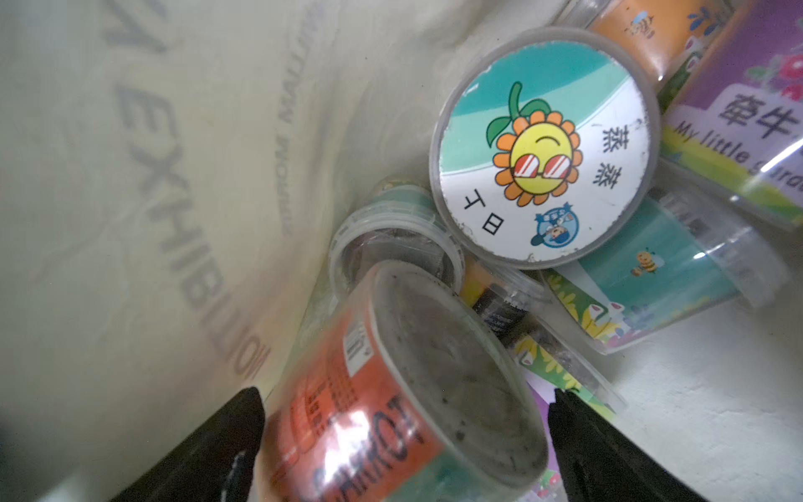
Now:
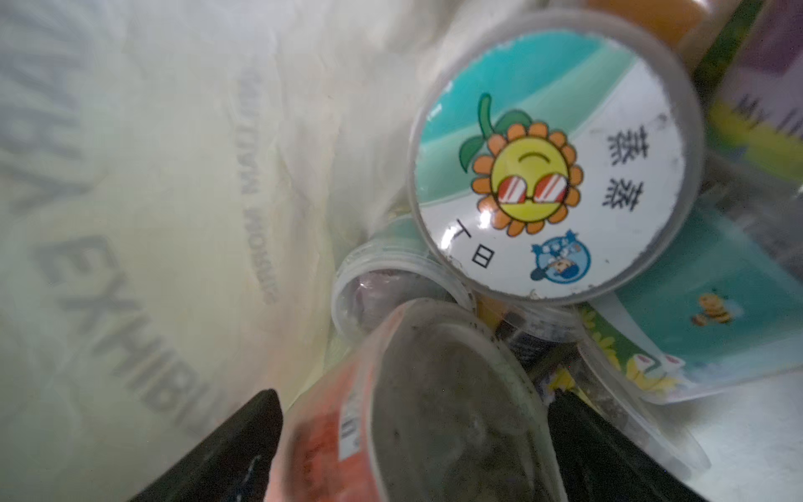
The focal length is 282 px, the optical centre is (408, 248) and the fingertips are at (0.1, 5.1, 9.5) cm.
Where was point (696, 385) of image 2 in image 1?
[629, 329]
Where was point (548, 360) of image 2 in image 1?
[515, 331]
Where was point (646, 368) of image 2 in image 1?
[597, 316]
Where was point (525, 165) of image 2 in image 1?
[541, 145]
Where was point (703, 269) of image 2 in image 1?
[643, 234]
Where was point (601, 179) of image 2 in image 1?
[594, 163]
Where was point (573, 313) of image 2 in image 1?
[543, 284]
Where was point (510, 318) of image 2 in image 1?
[494, 287]
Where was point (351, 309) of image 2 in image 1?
[346, 267]
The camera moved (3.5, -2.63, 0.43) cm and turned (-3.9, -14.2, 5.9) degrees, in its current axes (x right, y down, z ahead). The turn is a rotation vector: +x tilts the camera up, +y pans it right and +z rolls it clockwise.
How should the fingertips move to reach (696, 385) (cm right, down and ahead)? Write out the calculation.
In image 1: (629, 329)
Lens distortion: small
Without the rotation = (629, 329) rotated by (3.9, 14.2, -5.9) degrees = (776, 295)
Disparity in y = 295 − 385 = -90 px
Pixels from centre = 295 − 248 = 47 px
Depth = (focal length × move down − pixels from centre × move ahead) / disparity = (282 × (-2.63) − 47 × 0.43) / (-90) = (-741.66 − 20.21) / (-90) = -761.87 / (-90) = 8.5 cm
Right of the camera ≈ 8.6 cm
Down from the camera ≈ 3.9 cm
Offset = (right, down, depth) − fingertips = (8.6, 3.9, 8.5) − (0.1, 5.1, 9.5) = (8.5, -1.2, -1.0) cm
Is that point where the fingertips would close? no
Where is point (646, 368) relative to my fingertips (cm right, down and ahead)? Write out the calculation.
In image 1: (597, 316)
Lens distortion: small
Without the rotation = (597, 316) rotated by (3.9, 14.2, -5.9) degrees = (725, 282)
Disparity in y = 282 − 368 = -86 px
Pixels from centre = 282 − 248 = 34 px
Depth = (focal length × move down − pixels from centre × move ahead) / disparity = (282 × (-2.63) − 34 × 0.43) / (-86) = (-741.66 − 14.62) / (-86) = -756.28 / (-86) = 8.8 cm
Right of the camera ≈ 7.4 cm
Down from the camera ≈ 3.5 cm
Offset = (right, down, depth) − fingertips = (7.4, 3.5, 8.8) − (0.1, 5.1, 9.5) = (7.3, -1.6, -0.7) cm
Is that point where the fingertips would close? no
